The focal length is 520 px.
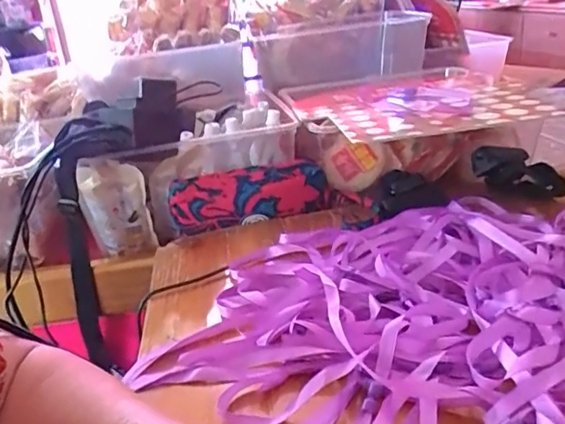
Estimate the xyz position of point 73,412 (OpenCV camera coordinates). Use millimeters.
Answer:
(-104, 100, 262)

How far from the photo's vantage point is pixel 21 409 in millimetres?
279

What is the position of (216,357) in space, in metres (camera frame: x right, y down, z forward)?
(-0.049, 0.108, 0.388)

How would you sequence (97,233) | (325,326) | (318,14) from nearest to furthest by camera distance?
(325,326) → (97,233) → (318,14)

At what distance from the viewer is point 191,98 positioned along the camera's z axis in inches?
31.17

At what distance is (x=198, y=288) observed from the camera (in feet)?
1.635

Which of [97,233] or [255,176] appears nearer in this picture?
[255,176]

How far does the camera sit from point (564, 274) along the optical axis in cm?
39.5

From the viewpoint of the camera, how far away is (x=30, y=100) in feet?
2.955

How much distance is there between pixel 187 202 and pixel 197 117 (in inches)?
8.12

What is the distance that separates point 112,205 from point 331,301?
362 millimetres

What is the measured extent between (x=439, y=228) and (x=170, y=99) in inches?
16.85

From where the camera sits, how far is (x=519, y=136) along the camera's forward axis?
706 millimetres

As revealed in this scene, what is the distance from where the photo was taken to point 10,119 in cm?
89.2

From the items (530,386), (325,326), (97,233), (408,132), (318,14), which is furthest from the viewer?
(318,14)

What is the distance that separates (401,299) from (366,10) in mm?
892

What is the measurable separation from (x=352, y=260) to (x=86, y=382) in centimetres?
26.1

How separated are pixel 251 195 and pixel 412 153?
21.3 centimetres

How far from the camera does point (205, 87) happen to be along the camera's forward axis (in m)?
0.793

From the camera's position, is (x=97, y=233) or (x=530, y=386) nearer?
(x=530, y=386)

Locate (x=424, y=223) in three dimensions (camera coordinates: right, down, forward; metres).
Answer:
(0.132, 0.011, 0.488)

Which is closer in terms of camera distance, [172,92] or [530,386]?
[530,386]

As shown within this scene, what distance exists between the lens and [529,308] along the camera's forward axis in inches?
12.88
